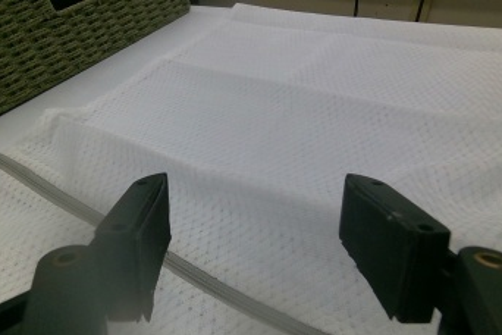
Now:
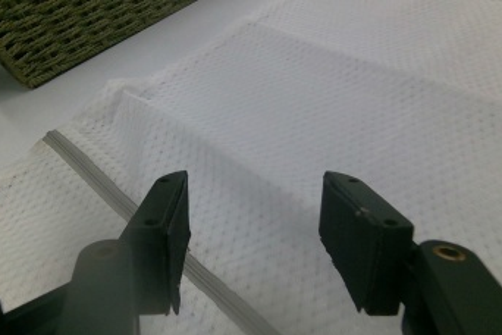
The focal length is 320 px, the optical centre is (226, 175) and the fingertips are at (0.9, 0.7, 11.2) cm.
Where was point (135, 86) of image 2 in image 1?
[70, 113]
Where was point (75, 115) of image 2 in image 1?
[17, 140]
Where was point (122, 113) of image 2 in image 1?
[59, 135]
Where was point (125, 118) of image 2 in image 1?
[62, 138]
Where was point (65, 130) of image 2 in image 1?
[8, 152]
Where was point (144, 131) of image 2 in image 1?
[79, 145]
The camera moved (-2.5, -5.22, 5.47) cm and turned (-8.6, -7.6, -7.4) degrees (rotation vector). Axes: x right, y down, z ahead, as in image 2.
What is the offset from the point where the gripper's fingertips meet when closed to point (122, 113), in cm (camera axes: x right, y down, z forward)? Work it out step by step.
Match in image 1: (59, 135)
Lens distortion: small
With the camera's turn undone = (59, 135) rotated by (8.6, 7.6, 7.4) degrees = (114, 70)
Shift in y = 70 - 113 = -43 px
Pixels from centre = 70 - 175 = -105 px
Depth = (focal length * move down - pixels from centre * move ahead) / shift = (320 * (-5.22) - (-105) * 5.47) / (-43) = (-1670.4 - (-574.35)) / (-43) = -1096.05 / (-43) = 25.5 cm
Right of the camera = (x - centre x) * depth / focal length = (122 - 226) * 25.5 / 320 = -8.3 cm
Down from the camera = (y - centre y) * depth / focal length = (113 - 175) * 25.5 / 320 = -4.9 cm
Offset = (right, down, depth) - fingertips = (-8.3, -4.9, 25.5) - (0.9, 0.7, 11.2) = (-9.2, -5.6, 14.3) cm
Would closing now pinch that exact spot? no
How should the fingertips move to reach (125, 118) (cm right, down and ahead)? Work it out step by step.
Match in image 1: (62, 138)
Lens distortion: small
With the camera's turn undone = (62, 138) rotated by (8.6, 7.6, 7.4) degrees = (117, 74)
Shift in y = 74 - 118 = -44 px
Pixels from centre = 74 - 175 = -101 px
Depth = (focal length * move down - pixels from centre * move ahead) / shift = (320 * (-5.22) - (-101) * 5.47) / (-44) = (-1670.4 - (-552.47)) / (-44) = -1117.93 / (-44) = 25.4 cm
Right of the camera = (x - centre x) * depth / focal length = (125 - 226) * 25.4 / 320 = -8.0 cm
Down from the camera = (y - centre y) * depth / focal length = (118 - 175) * 25.4 / 320 = -4.5 cm
Offset = (right, down, depth) - fingertips = (-8.0, -4.5, 25.4) - (0.9, 0.7, 11.2) = (-8.9, -5.2, 14.2) cm
Would closing now pinch that exact spot? no
